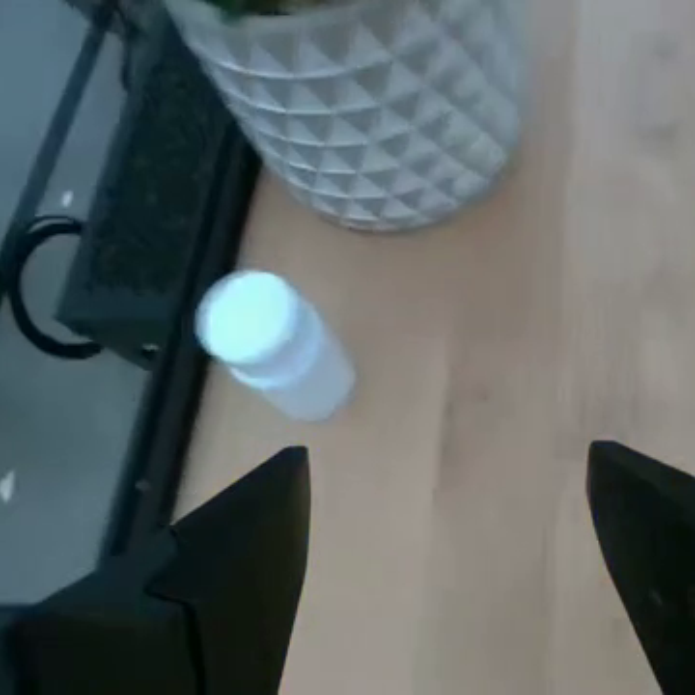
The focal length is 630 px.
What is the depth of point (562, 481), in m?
0.239
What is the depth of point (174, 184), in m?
0.319
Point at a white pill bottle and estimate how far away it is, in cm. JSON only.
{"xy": [263, 331], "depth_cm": 21.4}
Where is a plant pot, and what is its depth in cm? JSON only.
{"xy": [367, 85], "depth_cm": 21.4}
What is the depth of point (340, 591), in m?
0.243
